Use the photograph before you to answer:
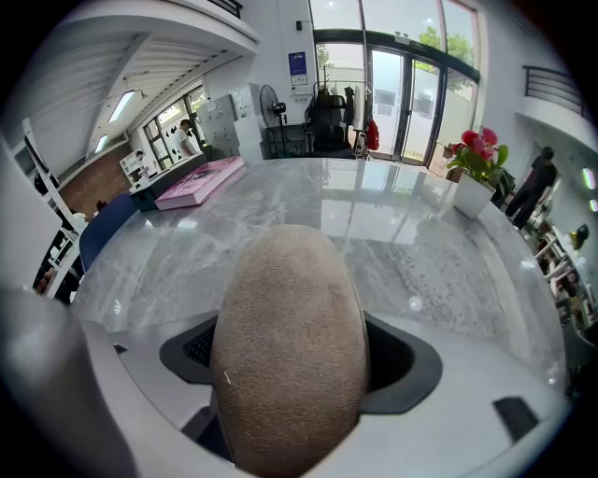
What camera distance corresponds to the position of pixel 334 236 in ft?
0.53

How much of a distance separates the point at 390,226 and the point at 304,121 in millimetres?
2976

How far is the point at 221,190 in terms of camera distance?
286 millimetres

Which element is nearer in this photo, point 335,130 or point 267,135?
point 335,130

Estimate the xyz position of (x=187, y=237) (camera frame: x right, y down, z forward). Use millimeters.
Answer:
(-168, -11, 189)

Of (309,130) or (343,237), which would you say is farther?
(309,130)

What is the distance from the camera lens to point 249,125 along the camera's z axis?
1990mm

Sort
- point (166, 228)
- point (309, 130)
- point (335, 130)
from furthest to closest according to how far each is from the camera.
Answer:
point (309, 130), point (335, 130), point (166, 228)

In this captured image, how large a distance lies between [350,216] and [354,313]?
0.15 meters

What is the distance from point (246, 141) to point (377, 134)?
2379 mm

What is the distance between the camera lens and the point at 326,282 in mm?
70

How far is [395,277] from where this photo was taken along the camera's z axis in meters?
0.12

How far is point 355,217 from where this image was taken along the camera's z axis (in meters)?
0.18

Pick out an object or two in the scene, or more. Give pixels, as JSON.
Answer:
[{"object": "tan glasses case", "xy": [290, 345]}]

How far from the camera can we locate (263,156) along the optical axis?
2.40 meters

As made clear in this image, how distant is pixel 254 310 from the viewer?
0.06m

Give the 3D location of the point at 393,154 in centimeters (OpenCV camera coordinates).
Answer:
(207.4, -190.0, 233.1)

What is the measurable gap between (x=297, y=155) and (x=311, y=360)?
2.96m
